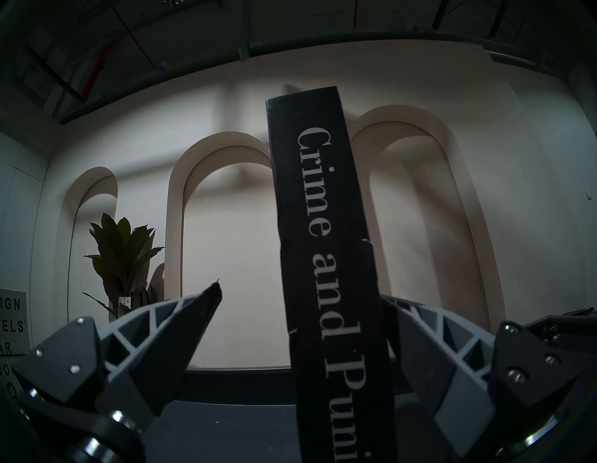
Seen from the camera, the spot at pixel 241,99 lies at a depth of 1.7 m.
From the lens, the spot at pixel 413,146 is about 1.6 m away.
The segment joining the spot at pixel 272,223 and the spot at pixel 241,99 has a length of 1.0 m.
